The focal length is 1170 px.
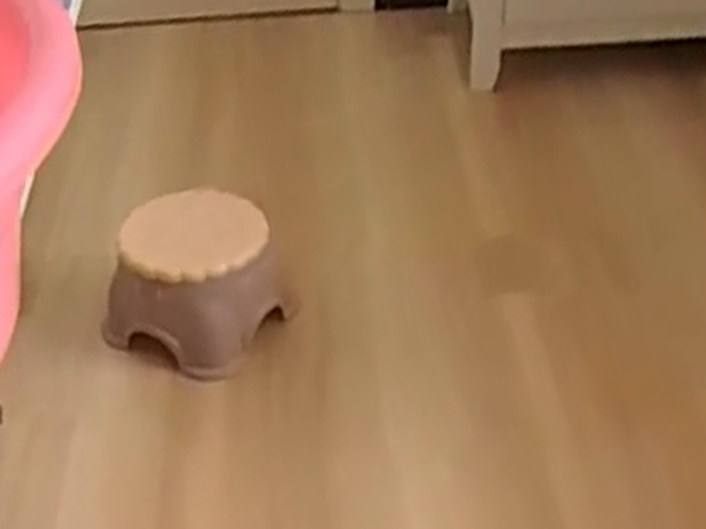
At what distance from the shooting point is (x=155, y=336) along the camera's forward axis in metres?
1.408

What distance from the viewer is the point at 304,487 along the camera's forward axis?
134.2 cm

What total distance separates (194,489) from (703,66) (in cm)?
117.3

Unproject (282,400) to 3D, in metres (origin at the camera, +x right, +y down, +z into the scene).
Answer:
(-0.087, 0.165, 1.430)

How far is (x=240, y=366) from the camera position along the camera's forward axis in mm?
1445

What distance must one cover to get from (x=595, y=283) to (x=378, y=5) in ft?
2.633

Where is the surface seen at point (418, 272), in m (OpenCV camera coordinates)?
(0.087, 0.011, 1.624)

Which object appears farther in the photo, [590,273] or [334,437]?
[590,273]

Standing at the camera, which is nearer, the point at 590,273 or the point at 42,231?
the point at 42,231

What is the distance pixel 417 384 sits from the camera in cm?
147.0

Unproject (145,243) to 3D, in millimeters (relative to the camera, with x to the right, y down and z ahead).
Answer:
(-253, -26, 1420)

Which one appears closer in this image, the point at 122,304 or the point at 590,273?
the point at 122,304

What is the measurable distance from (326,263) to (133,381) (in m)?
0.341

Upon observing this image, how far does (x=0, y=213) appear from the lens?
0.425 meters

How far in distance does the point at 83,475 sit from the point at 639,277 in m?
0.795

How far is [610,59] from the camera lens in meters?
2.034

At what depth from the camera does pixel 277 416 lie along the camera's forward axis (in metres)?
1.419

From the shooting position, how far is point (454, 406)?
4.753ft

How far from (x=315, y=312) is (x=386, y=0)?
0.865 m

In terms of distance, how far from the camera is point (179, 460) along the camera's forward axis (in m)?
1.359

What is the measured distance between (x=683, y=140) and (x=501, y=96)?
0.949 ft
